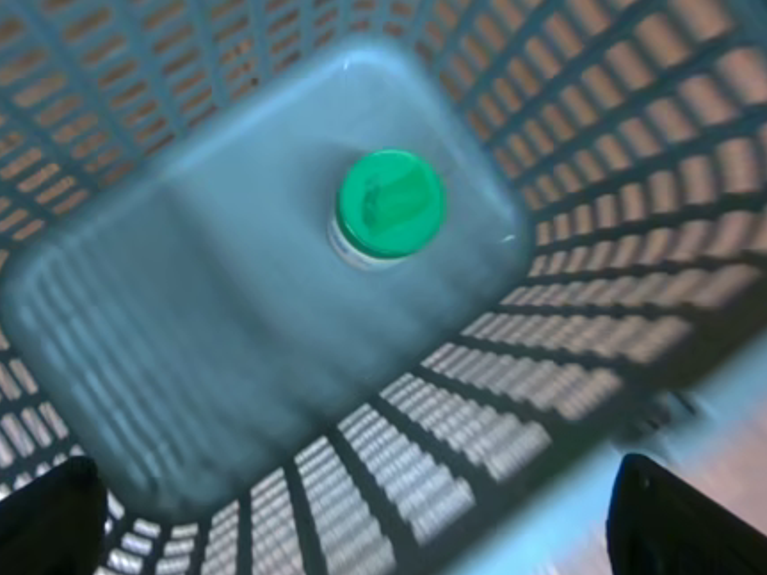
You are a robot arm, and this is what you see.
Look at the green lid: is the basket at x=63, y=139 to its left or its right in the photo?
Answer: Left.
Is a 50 centimeters forward movement of the gripper going to overshoot the green lid with the fingertips? (yes/no)
Answer: Yes.
